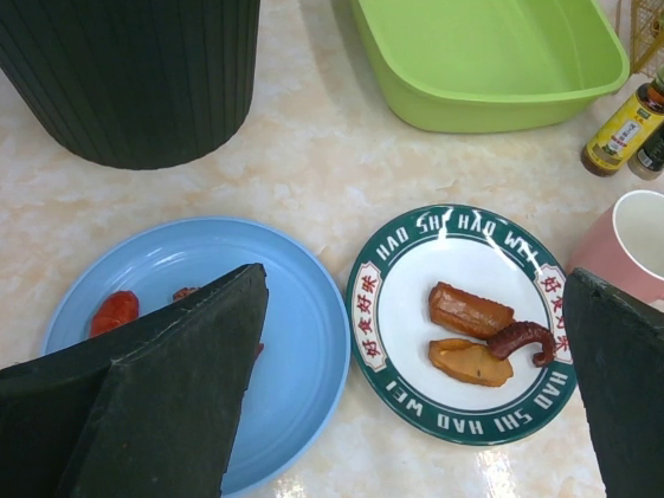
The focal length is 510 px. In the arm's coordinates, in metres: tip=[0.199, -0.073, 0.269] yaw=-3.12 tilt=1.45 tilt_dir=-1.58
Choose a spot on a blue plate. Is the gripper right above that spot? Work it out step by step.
Blue plate: at (176, 256)
Going straight down, the gripper lands at: (330, 436)
Offset right in the picture ≈ -0.127 m
Offset up in the picture ≈ 0.120 m
Picture right, in the arm's axes = (cos(yaw), sin(yaw)) = (cos(-3.12), sin(-3.12)) = (-1.000, -0.022)
Picture up, in the arm's axes = (-sin(yaw), cos(yaw)) = (0.022, -1.000)
Move = offset right · picture right + offset up · picture up = -0.127 · (-1.000, -0.022) + 0.120 · (0.022, -1.000) = (0.130, -0.117) m
New position = tip + move = (0.199, -0.073) + (0.130, -0.117) = (0.329, -0.190) m
Distance to move = √(0.130² + (-0.117)²) = 0.175 m
Lined up (within 0.02 m)? 0.175 ≥ 0.02, so no
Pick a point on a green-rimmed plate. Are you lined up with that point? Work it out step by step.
Green-rimmed plate: at (455, 244)
Going straight down, the gripper lands at: (330, 436)
Offset right in the picture ≈ 0.097 m
Offset up in the picture ≈ 0.162 m
Picture right, in the arm's axes = (cos(yaw), sin(yaw)) = (cos(-3.12), sin(-3.12)) = (-1.000, -0.022)
Picture up, in the arm's axes = (-sin(yaw), cos(yaw)) = (0.022, -1.000)
Move = offset right · picture right + offset up · picture up = 0.097 · (-1.000, -0.022) + 0.162 · (0.022, -1.000) = (-0.093, -0.164) m
New position = tip + move = (0.199, -0.073) + (-0.093, -0.164) = (0.106, -0.237) m
Distance to move = √((-0.093)² + (-0.164)²) = 0.189 m
Lined up (within 0.02 m)? 0.189 ≥ 0.02, so no
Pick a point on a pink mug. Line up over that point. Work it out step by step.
Pink mug: at (643, 244)
Going straight down, the gripper lands at: (330, 436)
Offset right in the picture ≈ 0.249 m
Offset up in the picture ≈ 0.152 m
Picture right, in the arm's axes = (cos(yaw), sin(yaw)) = (cos(-3.12), sin(-3.12)) = (-1.000, -0.022)
Picture up, in the arm's axes = (-sin(yaw), cos(yaw)) = (0.022, -1.000)
Move = offset right · picture right + offset up · picture up = 0.249 · (-1.000, -0.022) + 0.152 · (0.022, -1.000) = (-0.246, -0.157) m
New position = tip + move = (0.199, -0.073) + (-0.246, -0.157) = (-0.047, -0.230) m
Distance to move = √((-0.246)² + (-0.157)²) = 0.292 m
Lined up already (within 0.02 m)? 0.292 ≥ 0.02, so no
